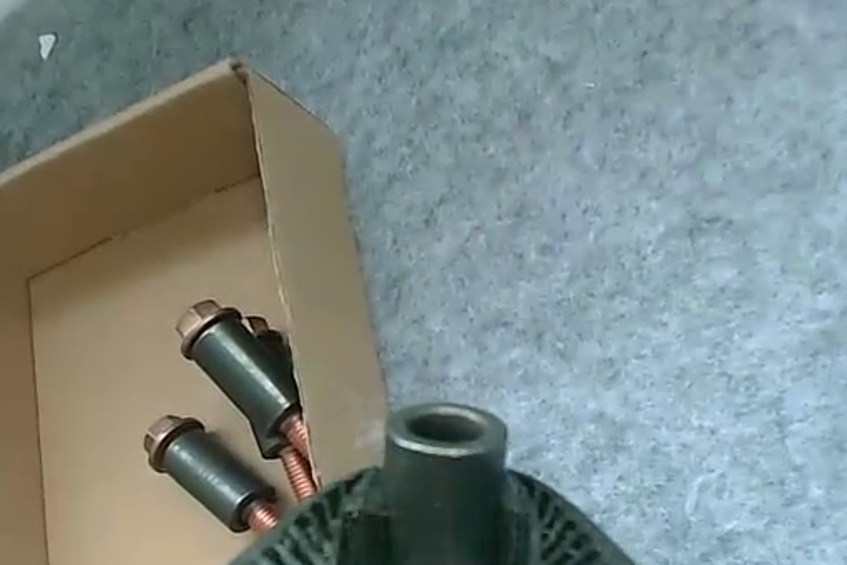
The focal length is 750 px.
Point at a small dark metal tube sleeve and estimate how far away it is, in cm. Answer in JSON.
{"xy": [190, 454], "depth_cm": 23.8}
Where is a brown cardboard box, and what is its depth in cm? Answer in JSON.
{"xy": [205, 193], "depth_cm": 27.0}
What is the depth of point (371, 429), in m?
0.22
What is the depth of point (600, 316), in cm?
21.2
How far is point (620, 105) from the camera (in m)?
0.22
